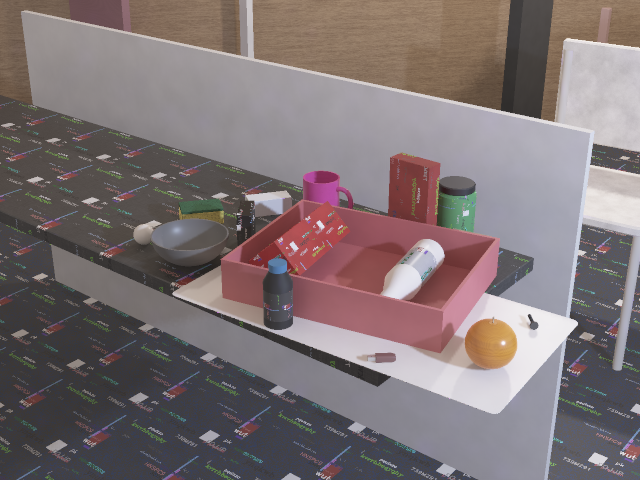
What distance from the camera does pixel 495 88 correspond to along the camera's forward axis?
4561mm

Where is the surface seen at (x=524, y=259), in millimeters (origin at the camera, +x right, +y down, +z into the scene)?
(387, 37, 1761)

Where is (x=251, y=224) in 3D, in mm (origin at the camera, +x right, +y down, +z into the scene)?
(-129, -29, 1748)

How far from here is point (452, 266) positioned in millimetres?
1724

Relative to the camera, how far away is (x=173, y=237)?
178.7 cm

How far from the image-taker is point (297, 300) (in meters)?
1.542

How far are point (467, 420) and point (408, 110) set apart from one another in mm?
762

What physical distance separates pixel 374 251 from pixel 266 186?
0.411 metres

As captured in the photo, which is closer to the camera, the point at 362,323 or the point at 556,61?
the point at 362,323

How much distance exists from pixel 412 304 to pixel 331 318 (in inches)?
5.98

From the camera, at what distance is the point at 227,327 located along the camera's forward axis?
2709mm

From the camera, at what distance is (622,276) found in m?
3.278

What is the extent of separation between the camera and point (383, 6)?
427.7 cm

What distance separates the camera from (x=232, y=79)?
93.00 inches

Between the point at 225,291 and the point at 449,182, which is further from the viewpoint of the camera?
the point at 449,182

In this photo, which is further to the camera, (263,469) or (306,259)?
(263,469)

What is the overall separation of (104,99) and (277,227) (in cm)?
119.0
